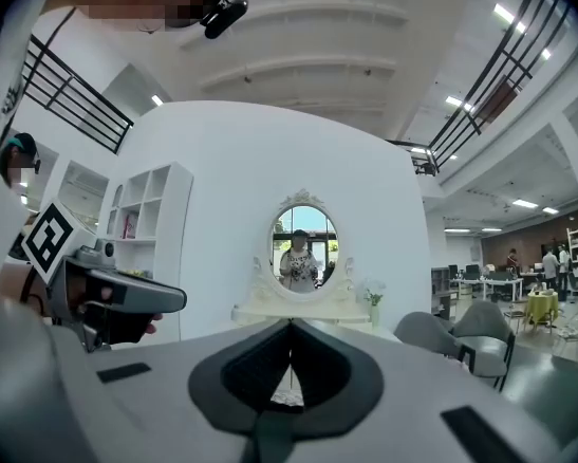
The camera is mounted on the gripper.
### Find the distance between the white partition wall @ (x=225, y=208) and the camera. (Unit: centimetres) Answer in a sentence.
The distance between the lens and the white partition wall @ (x=225, y=208) is 114.9 centimetres.

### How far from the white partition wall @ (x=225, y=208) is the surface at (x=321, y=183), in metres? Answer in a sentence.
The vector from the surface at (x=321, y=183) to the white partition wall @ (x=225, y=208) has a length of 0.726 metres.

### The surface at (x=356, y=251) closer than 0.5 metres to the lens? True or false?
false

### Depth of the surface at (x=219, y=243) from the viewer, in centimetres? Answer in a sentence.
From the viewpoint of this photo, the surface at (x=219, y=243) is 110.0 centimetres away.

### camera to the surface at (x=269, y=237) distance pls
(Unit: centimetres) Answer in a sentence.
From the viewpoint of this photo, the surface at (x=269, y=237) is 104.5 centimetres away.

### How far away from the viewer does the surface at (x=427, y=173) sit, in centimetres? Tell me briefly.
The depth of the surface at (x=427, y=173) is 282.5 centimetres.

